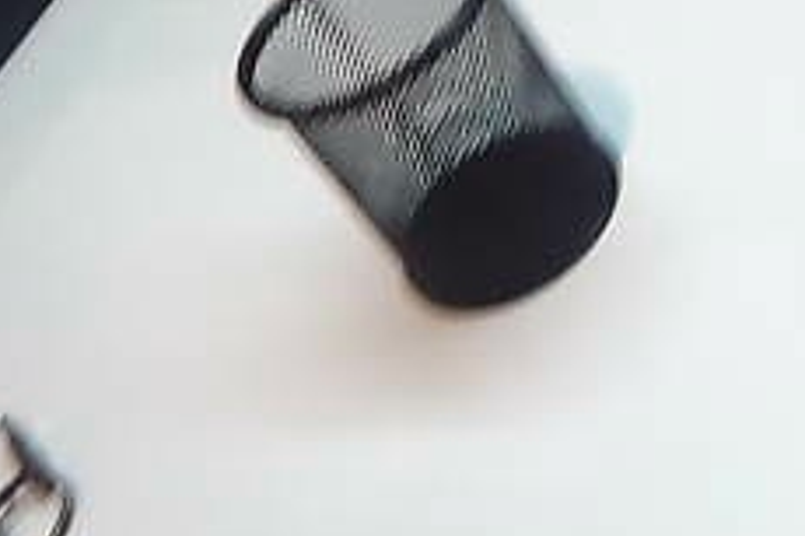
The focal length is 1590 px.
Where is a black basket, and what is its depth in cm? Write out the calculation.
Position in the image: (516, 159)
Endpoints: (354, 196), (529, 40)
Size in pixels = √((529 - 354)² + (196 - 40)²) = 234 px
True size ≈ 7.2 cm
Depth = focal length · true size / size in pixels = 1590 · 7.2 / 234 = 48.9 cm
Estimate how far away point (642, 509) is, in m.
0.426
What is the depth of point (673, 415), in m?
0.445
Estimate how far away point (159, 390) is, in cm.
56.5
